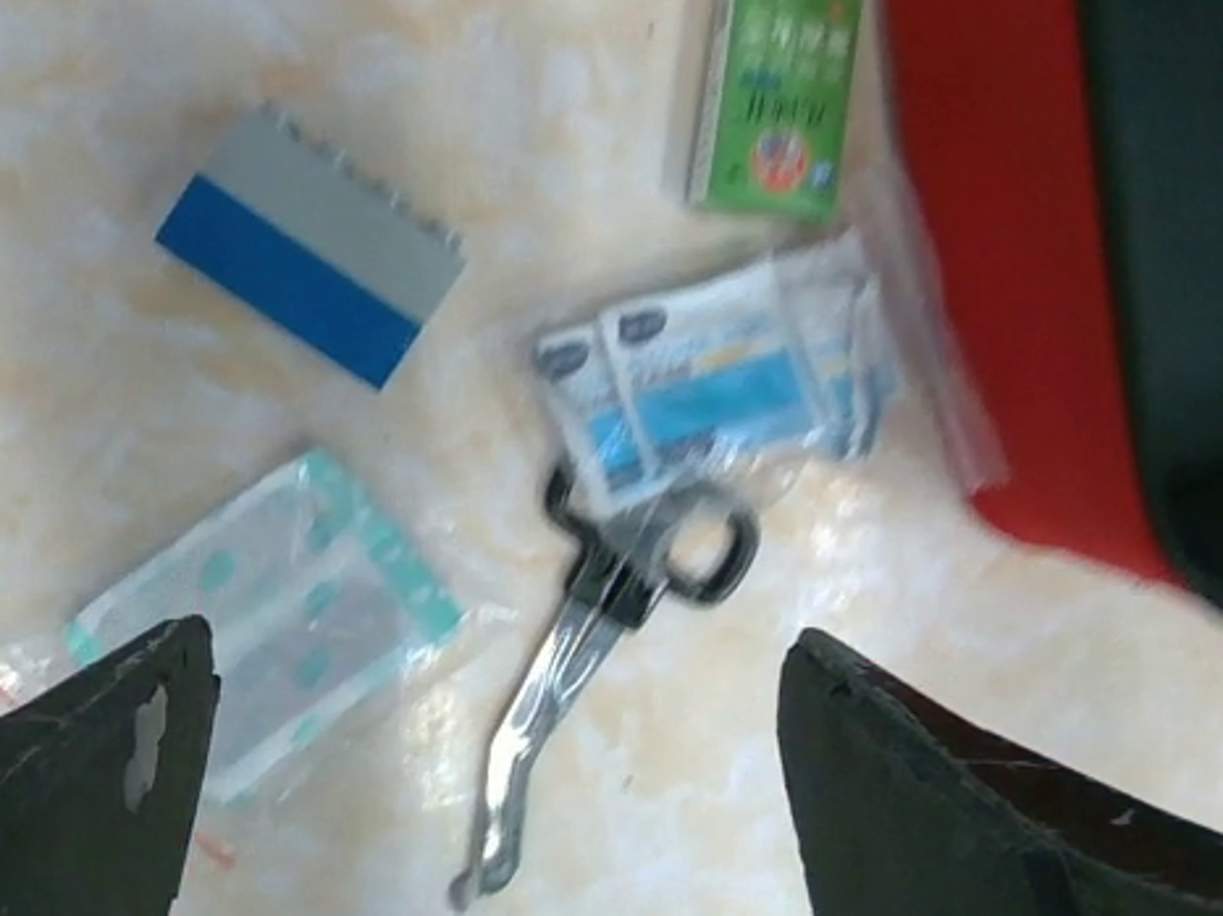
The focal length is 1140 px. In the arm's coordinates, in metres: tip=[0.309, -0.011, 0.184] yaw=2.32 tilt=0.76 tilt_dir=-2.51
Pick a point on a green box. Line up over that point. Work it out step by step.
Green box: pixel (788, 14)
Spot straight below the gripper: (419, 510)
Gap right in the picture ≈ 0.091 m
Gap up in the picture ≈ 0.127 m
Picture right, in the arm's axes = (cos(yaw), sin(yaw)) = (cos(2.32), sin(2.32)) = (-0.681, 0.732)
Picture up, in the arm's axes = (-sin(yaw), cos(yaw)) = (-0.732, -0.681)
Move = gap right · picture right + gap up · picture up = 0.091 · (-0.681, 0.732) + 0.127 · (-0.732, -0.681) = (-0.155, -0.020) m
New position = tip + move = (0.309, -0.011) + (-0.155, -0.020) = (0.154, -0.031) m
Length of the move = √((-0.155)² + (-0.020)²) = 0.156 m
Lined up before moving (within 0.02 m)? 0.156 ≥ 0.02, so no
